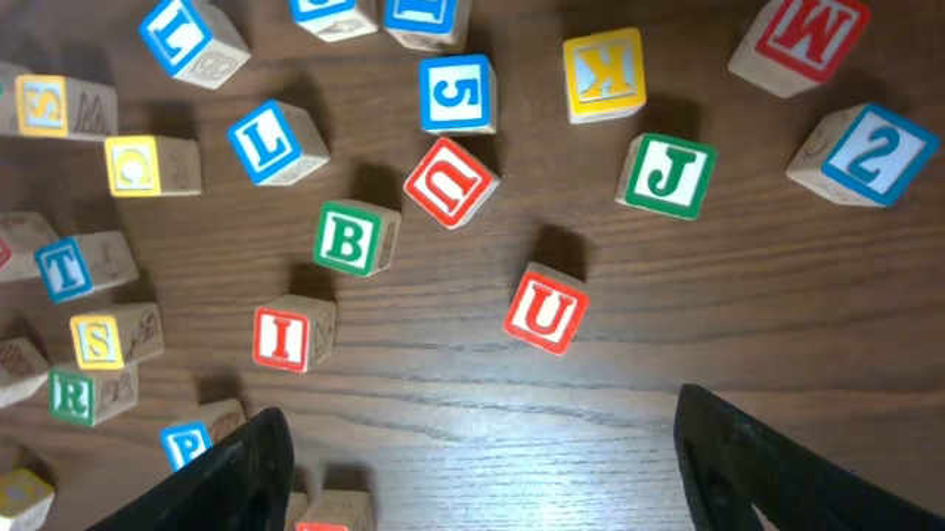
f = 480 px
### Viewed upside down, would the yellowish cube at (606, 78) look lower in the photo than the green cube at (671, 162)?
Yes.

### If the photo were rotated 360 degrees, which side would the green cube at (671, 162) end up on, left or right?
Right.

